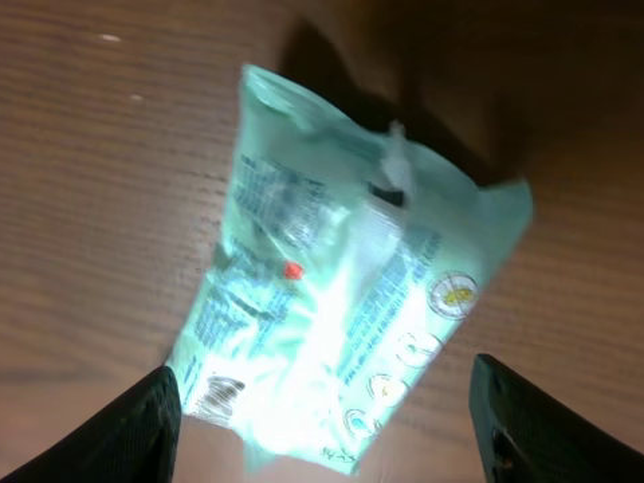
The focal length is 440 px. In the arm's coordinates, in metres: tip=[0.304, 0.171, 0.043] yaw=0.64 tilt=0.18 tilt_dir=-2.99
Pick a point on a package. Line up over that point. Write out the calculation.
Package: pixel (366, 239)
Spot straight below the gripper: (331, 328)
Offset right in the picture ≈ 0.008 m
Offset up in the picture ≈ 0.028 m
Picture right, in the arm's axes = (cos(yaw), sin(yaw)) = (cos(0.64), sin(0.64)) = (0.802, 0.597)
Picture up, in the arm's axes = (-sin(yaw), cos(yaw)) = (-0.597, 0.802)
Move = offset right × picture right + offset up × picture up = 0.008 × (0.802, 0.597) + 0.028 × (-0.597, 0.802) = (-0.010, 0.027) m
New position = tip + move = (0.304, 0.171) + (-0.010, 0.027) = (0.294, 0.198) m
Length of the move = √((-0.010)² + 0.027²) = 0.029 m
Lined up already (within 0.02 m)? 0.029 ≥ 0.02, so no
